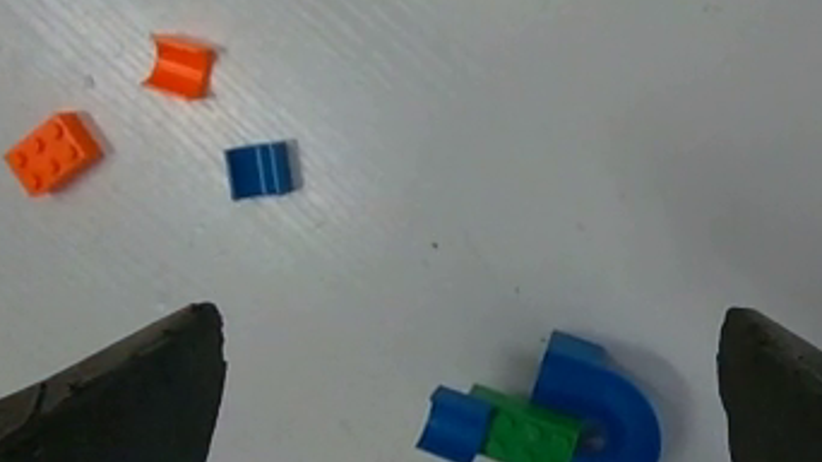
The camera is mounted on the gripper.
Pushing the blue arch lego near (611,424) from its left side in the image, would it travel toward the edge or the middle of the photo?
the edge

If a horizontal line swept down the image from its top edge, which would it touch first, the orange curve near (181,66) or the orange brick near (56,152)?
the orange curve

If you reflected this image in a mirror held along its side edge, would the reflection show the blue arch lego near (611,424) to the right or left of the orange curve near (181,66)?
left

If the orange curve near (181,66) and the orange brick near (56,152) got mixed up and traded places, where would the orange brick near (56,152) sit relative to the orange curve near (181,66) afterward, right or left?
right

After applying np.flipud to the image, which would appear higher, the orange brick near (56,152) or the green brick near (537,439)?
the green brick

A vertical line sweeps across the photo from right to left. Which does it reach last, the green brick near (537,439) or the orange brick near (56,152)?
the orange brick

